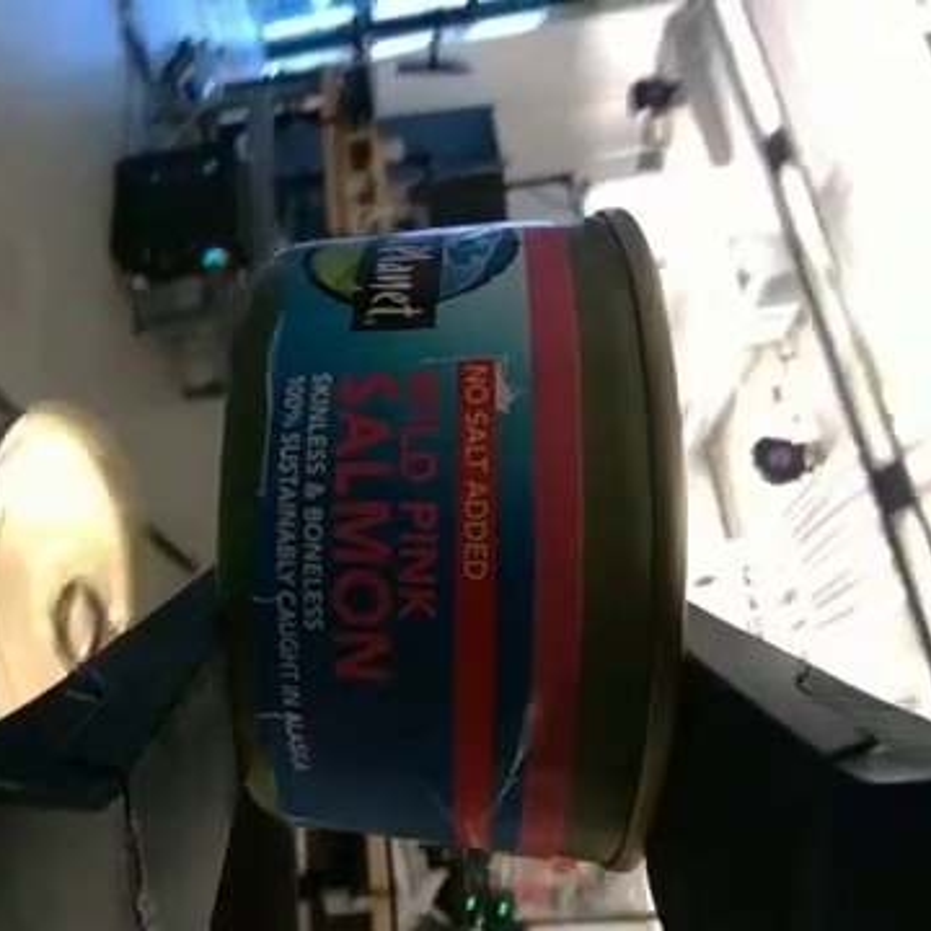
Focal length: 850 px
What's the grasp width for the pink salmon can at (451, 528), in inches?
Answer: Something like 1.7 in.
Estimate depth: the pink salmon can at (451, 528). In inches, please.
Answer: About 3.2 in.
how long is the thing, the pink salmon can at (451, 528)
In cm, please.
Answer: 6.8 cm, roughly.
